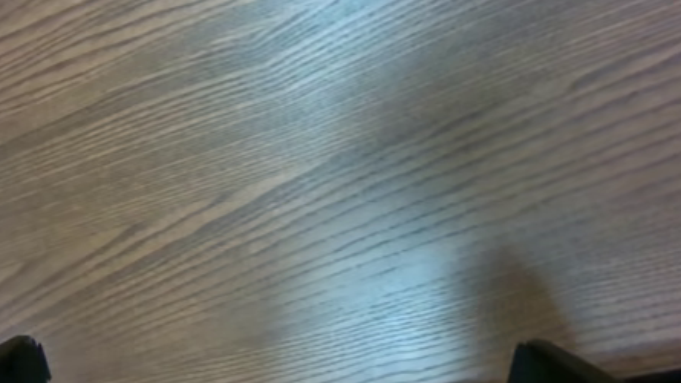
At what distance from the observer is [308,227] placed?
13.44 inches

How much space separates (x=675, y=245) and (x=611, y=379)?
29.3 cm

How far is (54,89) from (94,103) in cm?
3.2

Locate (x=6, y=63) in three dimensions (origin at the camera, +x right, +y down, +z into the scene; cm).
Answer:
(-23.7, -9.1, 32.3)

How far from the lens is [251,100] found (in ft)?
1.042

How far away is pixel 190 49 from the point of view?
310mm

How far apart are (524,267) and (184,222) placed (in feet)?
0.759

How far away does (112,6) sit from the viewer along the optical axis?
1.003 ft

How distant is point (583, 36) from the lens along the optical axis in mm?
293

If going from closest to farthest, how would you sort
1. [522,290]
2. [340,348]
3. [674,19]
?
[674,19] < [522,290] < [340,348]

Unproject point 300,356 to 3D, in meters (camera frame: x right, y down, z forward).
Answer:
(-0.031, 0.123, 0.374)

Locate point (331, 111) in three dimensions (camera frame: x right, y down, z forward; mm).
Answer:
(-7, -51, 316)

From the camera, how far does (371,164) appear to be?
0.325m

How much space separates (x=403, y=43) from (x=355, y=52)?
0.028 m

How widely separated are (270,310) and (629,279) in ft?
0.773

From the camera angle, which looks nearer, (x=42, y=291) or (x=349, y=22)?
(x=349, y=22)

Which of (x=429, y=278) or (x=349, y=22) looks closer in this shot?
(x=349, y=22)

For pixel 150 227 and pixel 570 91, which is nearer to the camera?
pixel 570 91

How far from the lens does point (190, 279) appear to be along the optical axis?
36.2cm

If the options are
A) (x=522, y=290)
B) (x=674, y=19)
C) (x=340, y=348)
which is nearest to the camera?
(x=674, y=19)

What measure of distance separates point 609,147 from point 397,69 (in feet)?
0.432

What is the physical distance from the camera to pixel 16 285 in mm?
378

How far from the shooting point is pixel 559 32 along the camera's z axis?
29.3 cm
